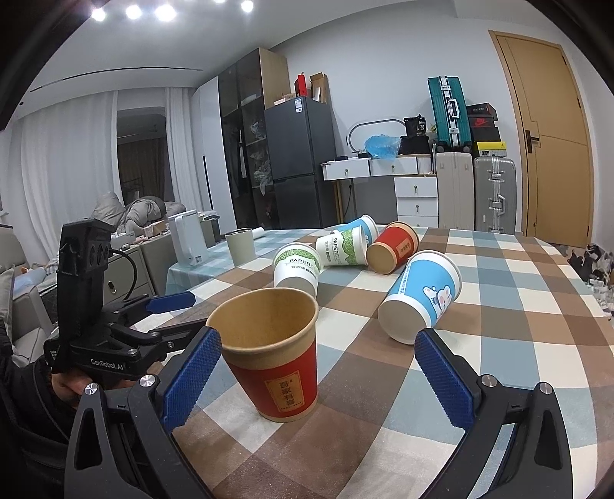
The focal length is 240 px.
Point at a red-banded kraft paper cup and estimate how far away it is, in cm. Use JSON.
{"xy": [395, 245], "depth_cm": 35.7}
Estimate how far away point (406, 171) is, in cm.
166.5
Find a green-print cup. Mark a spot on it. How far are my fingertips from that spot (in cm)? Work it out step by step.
Where the fingertips would meet: at (318, 329), depth ≈ 12.9 cm
Green-print cup: at (340, 248), depth ≈ 39.8 cm
Forward = object depth - fingertip depth = 39.8 - 12.9 = 26.9 cm
Right of the fingertips ≈ 3.8 cm
Down from the fingertips ≈ -6.4 cm
Distance = sqrt(forward^2 + right^2 + down^2) = sqrt(26.9^2 + 3.8^2 + (-6.4)^2) = 27.9 cm
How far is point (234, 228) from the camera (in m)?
3.02
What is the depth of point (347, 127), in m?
2.19
